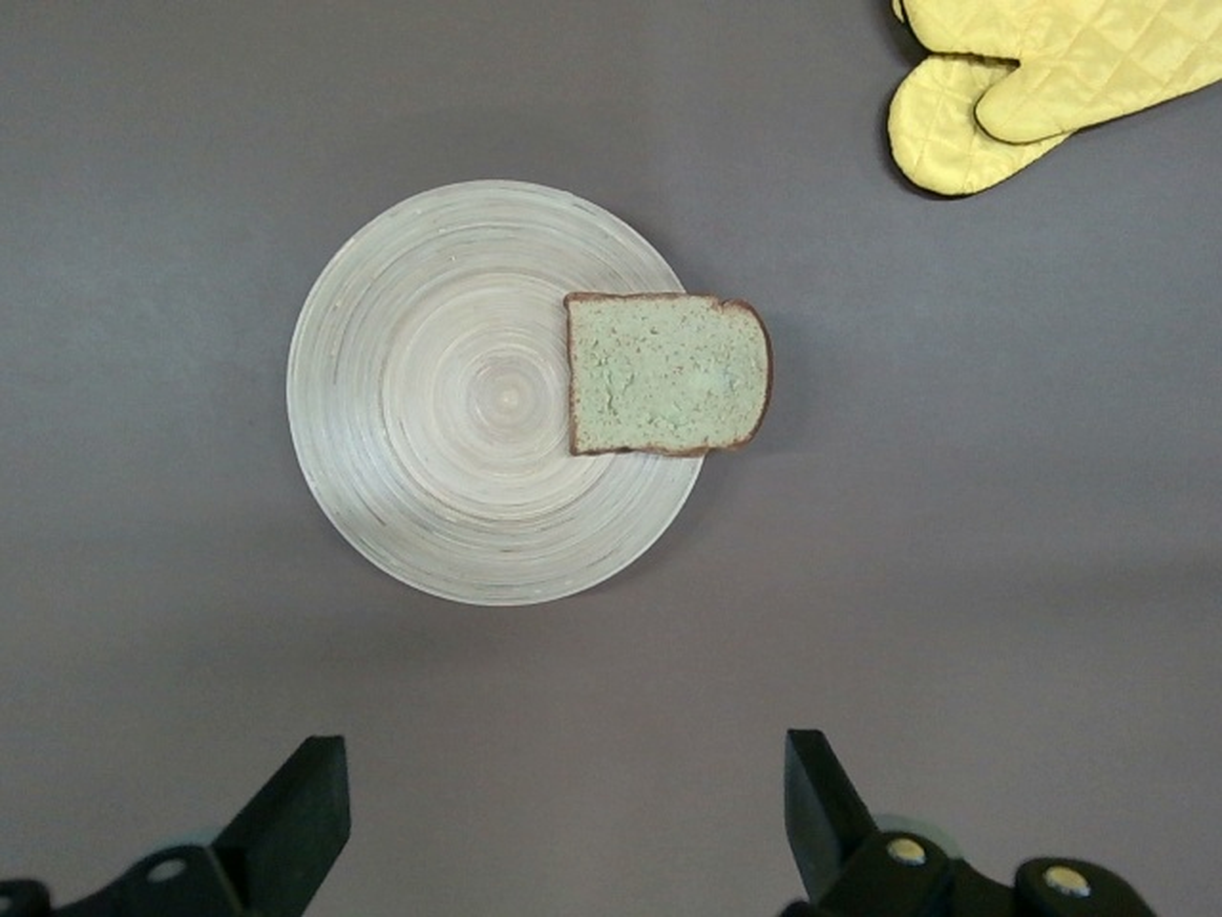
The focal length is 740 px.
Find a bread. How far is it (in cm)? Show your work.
Position in the image: (669, 367)
Edge pixels: (571, 374), (770, 374)
Size in pixels = 770 - 571 = 199 px
Real size ~ 13.8 cm
Distance from the camera = focal length * real size / size in pixels = 740 * 13.8 / 199 = 51.3 cm
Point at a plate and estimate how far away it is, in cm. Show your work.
Position in the image: (426, 358)
Edge pixels: (466, 184), (512, 604)
Size in pixels = sqrt((512 - 466)**2 + (604 - 184)**2) = 423 px
Real size ~ 30.1 cm
Distance from the camera = focal length * real size / size in pixels = 740 * 30.1 / 423 = 52.7 cm
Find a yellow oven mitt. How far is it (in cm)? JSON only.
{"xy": [1096, 62], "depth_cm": 50.4}
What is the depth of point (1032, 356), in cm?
55.0
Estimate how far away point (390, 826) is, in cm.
60.0
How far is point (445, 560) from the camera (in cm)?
55.3
